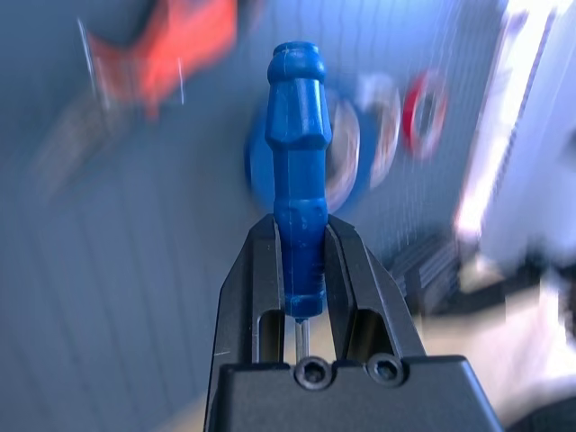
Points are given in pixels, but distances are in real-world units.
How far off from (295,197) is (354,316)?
4.5 centimetres

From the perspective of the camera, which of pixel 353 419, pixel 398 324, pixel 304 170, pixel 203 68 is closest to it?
pixel 353 419

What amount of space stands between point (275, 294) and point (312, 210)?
3.7cm

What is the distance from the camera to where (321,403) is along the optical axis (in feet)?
0.189

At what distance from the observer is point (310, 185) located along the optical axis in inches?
4.56

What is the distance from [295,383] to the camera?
0.061 metres

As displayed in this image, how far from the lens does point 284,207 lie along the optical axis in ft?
0.386

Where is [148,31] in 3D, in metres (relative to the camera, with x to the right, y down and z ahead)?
(-0.075, -0.102, 0.191)

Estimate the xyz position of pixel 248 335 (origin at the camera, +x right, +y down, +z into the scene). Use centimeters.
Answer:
(-0.9, 2.6, 8.0)

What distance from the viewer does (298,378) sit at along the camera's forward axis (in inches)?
2.45

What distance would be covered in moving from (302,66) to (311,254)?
0.198 feet

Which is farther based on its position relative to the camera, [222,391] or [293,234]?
[293,234]

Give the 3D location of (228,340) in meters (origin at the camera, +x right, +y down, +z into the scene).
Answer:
(-0.013, 0.027, 0.079)

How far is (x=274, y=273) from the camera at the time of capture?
0.096 metres

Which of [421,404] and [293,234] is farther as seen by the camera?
[293,234]

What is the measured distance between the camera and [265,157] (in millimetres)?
259

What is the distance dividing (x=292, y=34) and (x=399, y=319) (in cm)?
22.5

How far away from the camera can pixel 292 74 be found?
0.109 meters

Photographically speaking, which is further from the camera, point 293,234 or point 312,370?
point 293,234

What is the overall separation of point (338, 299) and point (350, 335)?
0.011 m

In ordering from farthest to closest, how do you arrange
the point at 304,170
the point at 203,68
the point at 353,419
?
the point at 203,68 > the point at 304,170 > the point at 353,419

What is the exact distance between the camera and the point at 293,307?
0.410 ft
